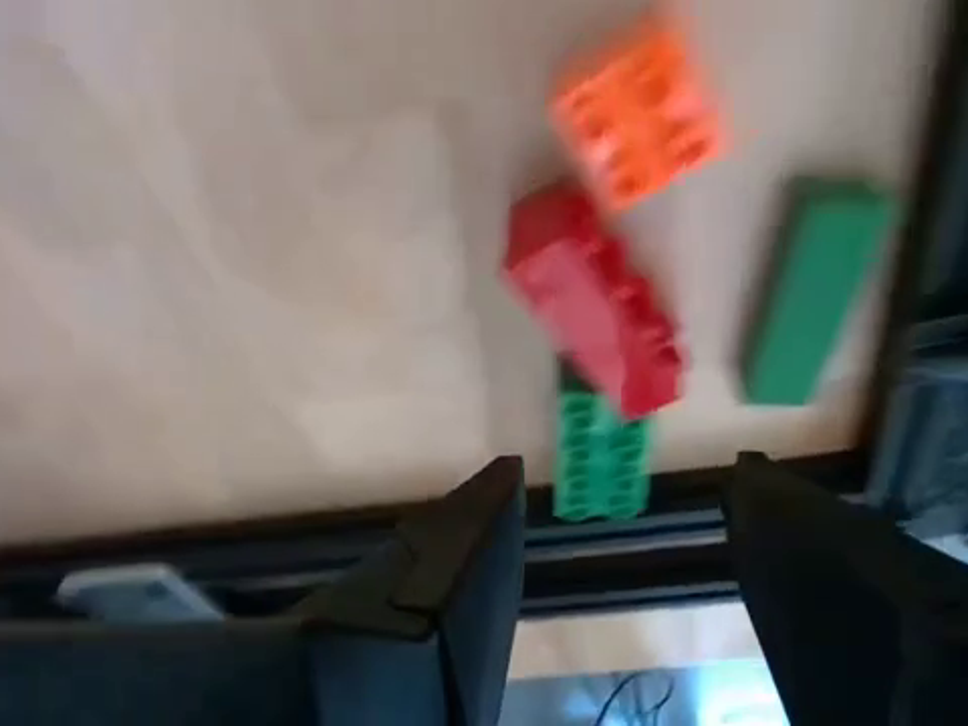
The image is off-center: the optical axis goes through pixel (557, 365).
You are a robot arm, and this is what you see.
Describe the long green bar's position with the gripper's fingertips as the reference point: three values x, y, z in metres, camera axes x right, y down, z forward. (0.060, -0.041, 0.074)
